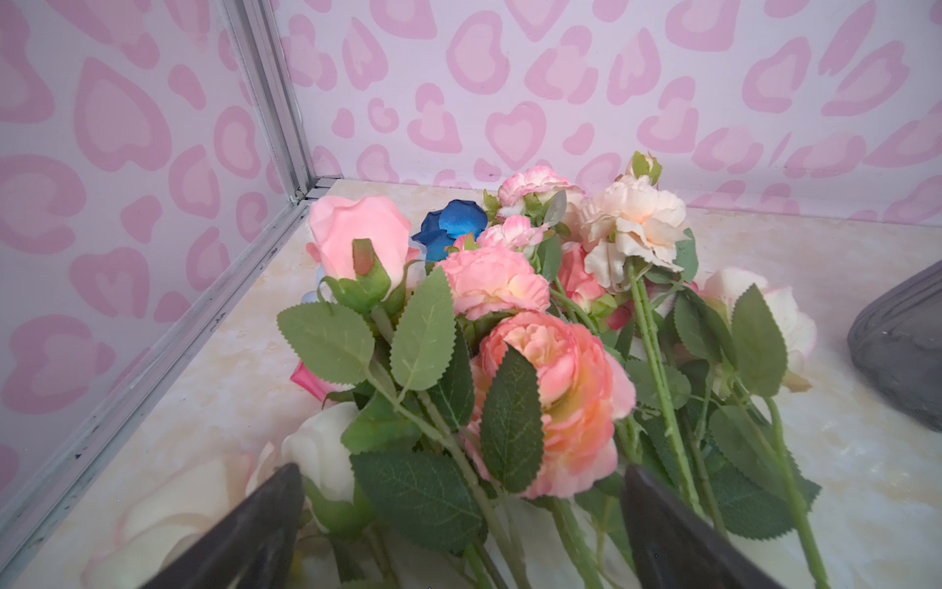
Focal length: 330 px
Going straight to the white rose seen at [312, 446] from the pink rose seen at [587, 389], does the wrist move toward the image's right or left side?
Answer: left
Putting the pink rose seen at [587, 389] and the white rose seen at [312, 446] in a lunchbox without changing their sideways order in the image, on which side does the white rose seen at [312, 446] end up: left or right?
Answer: left
